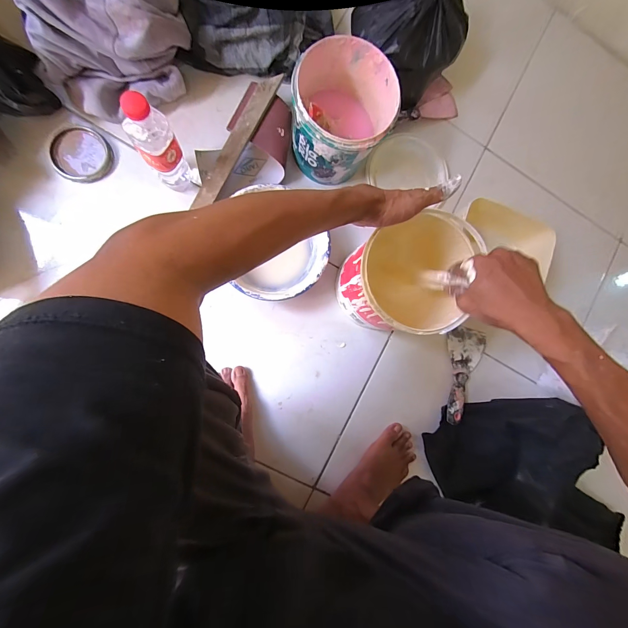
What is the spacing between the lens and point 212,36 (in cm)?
50.5

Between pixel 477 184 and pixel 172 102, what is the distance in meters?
0.64

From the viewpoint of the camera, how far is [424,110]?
2.014ft

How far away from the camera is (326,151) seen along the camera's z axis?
0.48 metres

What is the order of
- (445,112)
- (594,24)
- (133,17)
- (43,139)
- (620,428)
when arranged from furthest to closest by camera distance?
(594,24)
(445,112)
(43,139)
(133,17)
(620,428)

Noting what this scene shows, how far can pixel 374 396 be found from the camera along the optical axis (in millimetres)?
597

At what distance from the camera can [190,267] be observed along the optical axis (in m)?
0.18

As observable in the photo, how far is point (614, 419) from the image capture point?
0.27 metres

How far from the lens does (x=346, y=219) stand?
327 mm

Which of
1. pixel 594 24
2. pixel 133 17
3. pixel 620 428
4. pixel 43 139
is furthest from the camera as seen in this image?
pixel 594 24

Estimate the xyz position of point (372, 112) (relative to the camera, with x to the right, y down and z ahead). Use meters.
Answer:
(0.105, -0.359, 0.529)

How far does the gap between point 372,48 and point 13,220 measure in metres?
0.66

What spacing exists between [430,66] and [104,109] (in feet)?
1.88

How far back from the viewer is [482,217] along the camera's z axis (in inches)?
22.19

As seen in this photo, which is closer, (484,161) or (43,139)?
(43,139)

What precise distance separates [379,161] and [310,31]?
27.3cm

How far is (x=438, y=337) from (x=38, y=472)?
62.9 centimetres

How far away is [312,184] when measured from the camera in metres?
0.59

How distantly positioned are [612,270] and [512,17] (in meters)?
0.60

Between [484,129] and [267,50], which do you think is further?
[484,129]

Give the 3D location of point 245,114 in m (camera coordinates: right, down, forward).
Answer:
(-0.122, -0.356, 0.529)

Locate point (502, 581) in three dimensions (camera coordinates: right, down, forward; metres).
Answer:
(0.171, 0.242, 0.268)

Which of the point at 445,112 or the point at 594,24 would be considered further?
the point at 594,24
